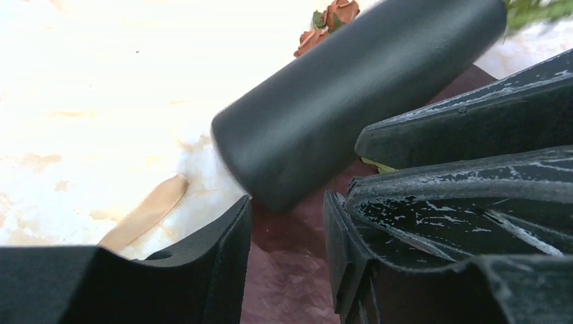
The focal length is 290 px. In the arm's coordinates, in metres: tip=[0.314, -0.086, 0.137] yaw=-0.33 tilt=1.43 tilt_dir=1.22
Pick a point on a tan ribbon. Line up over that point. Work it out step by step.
Tan ribbon: pixel (160, 202)
Where the gripper would land: (269, 256)
Offset right in the picture ~ -0.099 m
Offset up in the picture ~ 0.044 m
Picture right, in the arm's axes = (cos(yaw), sin(yaw)) = (cos(-0.33), sin(-0.33)) = (0.946, -0.324)
Picture up, in the arm's axes = (-sin(yaw), cos(yaw)) = (0.324, 0.946)
Move = offset right * picture right + offset up * picture up = -0.099 * (0.946, -0.324) + 0.044 * (0.324, 0.946) = (-0.079, 0.074) m
New position = tip + move = (0.314, -0.086) + (-0.079, 0.074) = (0.235, -0.012) m
Distance to move = sqrt((-0.079)**2 + 0.074**2) = 0.108 m
Lined up before the move (within 0.02 m)? 0.108 >= 0.02, so no
